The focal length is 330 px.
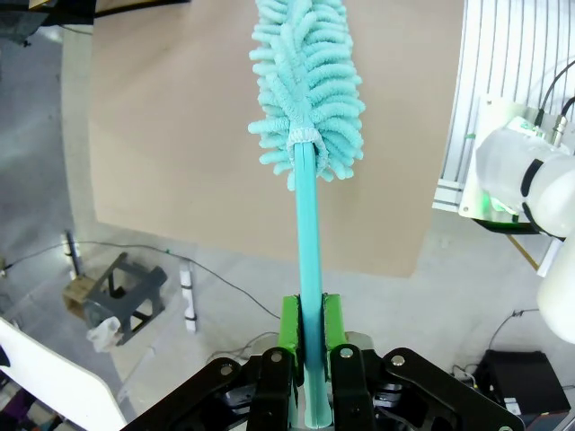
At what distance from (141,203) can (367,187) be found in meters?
0.387

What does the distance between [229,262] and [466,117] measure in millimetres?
1355

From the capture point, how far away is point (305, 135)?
14.5cm

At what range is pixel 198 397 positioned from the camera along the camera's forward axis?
85 mm

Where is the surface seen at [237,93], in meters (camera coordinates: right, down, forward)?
(-0.077, -0.184, 0.443)

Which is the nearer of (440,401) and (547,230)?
(440,401)

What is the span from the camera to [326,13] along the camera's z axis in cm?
15.3

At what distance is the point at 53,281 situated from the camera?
6.783ft

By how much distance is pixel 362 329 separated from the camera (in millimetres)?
1634

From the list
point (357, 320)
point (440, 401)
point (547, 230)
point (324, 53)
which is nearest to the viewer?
point (440, 401)

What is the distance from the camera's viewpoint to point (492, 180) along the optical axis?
490 mm

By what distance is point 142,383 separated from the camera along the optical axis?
7.491ft

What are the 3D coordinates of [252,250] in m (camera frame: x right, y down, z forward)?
(-0.065, 0.048, 0.537)

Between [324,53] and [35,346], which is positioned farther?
[35,346]

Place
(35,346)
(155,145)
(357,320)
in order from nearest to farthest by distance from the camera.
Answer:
(155,145) → (35,346) → (357,320)

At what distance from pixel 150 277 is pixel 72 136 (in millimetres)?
950

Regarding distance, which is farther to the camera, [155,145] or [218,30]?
[155,145]

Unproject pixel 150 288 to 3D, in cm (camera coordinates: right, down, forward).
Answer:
(-76.8, 36.8, 164.8)

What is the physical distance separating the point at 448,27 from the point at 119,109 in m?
0.528

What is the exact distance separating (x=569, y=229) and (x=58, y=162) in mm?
2279

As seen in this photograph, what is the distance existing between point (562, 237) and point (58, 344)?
11.428 feet

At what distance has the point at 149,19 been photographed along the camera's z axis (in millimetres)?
415

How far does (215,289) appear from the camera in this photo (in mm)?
1727
